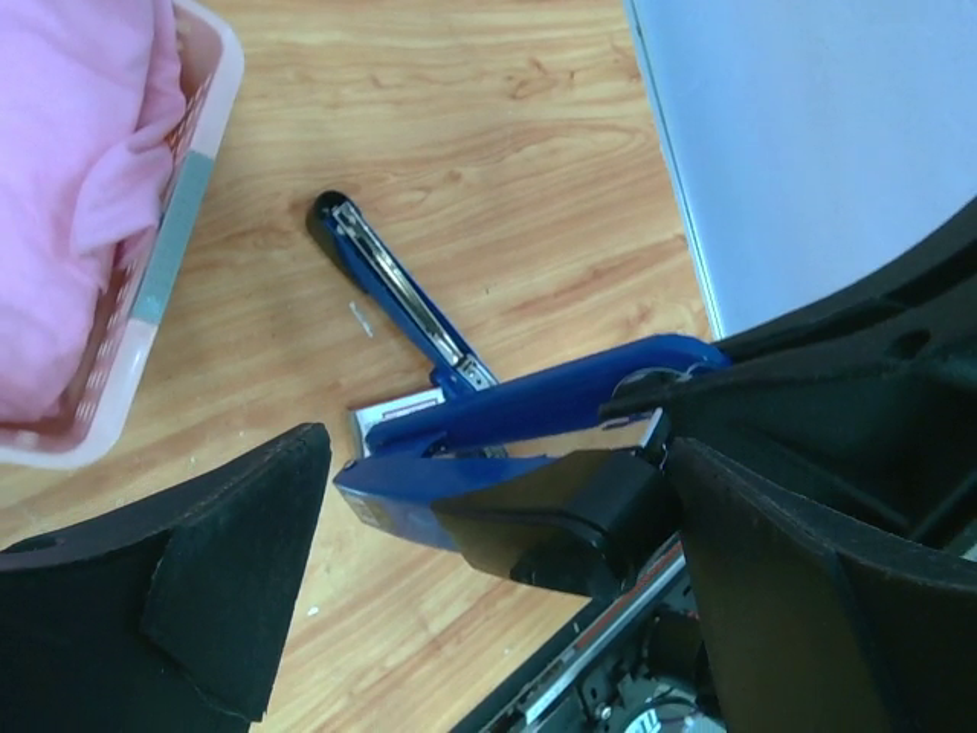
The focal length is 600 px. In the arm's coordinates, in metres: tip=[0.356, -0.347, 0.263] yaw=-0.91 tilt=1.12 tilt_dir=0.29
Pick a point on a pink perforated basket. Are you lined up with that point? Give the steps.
Pink perforated basket: at (80, 435)
Going straight down, the gripper lands at: (244, 441)
Offset right in the picture ≈ -0.083 m
Offset up in the picture ≈ 0.001 m
Picture right, in the arm's axes = (cos(yaw), sin(yaw)) = (cos(-0.91), sin(-0.91)) = (0.614, -0.790)
Picture up, in the arm's axes = (-sin(yaw), cos(yaw)) = (0.790, 0.614)
Move = offset right × picture right + offset up × picture up = -0.083 × (0.614, -0.790) + 0.001 × (0.790, 0.614) = (-0.050, 0.066) m
New position = tip + move = (0.356, -0.347) + (-0.050, 0.066) = (0.306, -0.281) m
Distance to move = √((-0.050)² + 0.066²) = 0.083 m
Lined up (within 0.02 m)? 0.083 ≥ 0.02, so no
